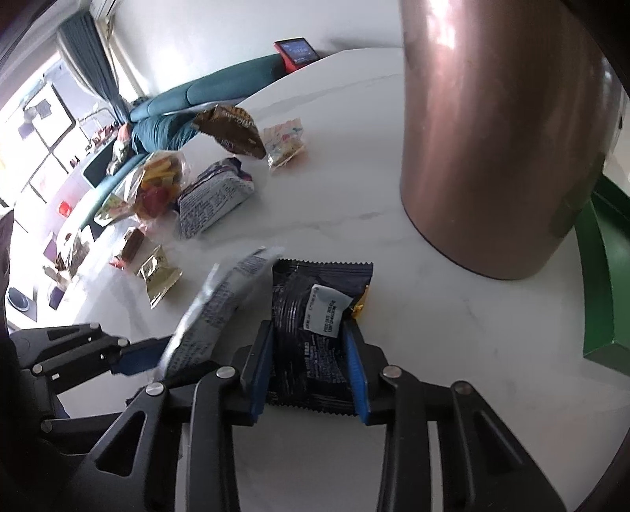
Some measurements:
The vector from pixel x=128, y=315 to the dark packet located at x=315, y=315 has a length of 7 inches.
The camera depth at the dark packet located at x=315, y=315 is 5 inches.
Relative to the camera, pixel x=355, y=361 sits at a depth of 3 inches.
distance from pixel x=118, y=145 to pixel x=117, y=156 is roughly 5 inches
Looking at pixel x=247, y=263 and pixel x=371, y=142, the one further back is pixel x=371, y=142.
Relative to the camera, pixel x=234, y=99 sits at a depth of 36 inches.
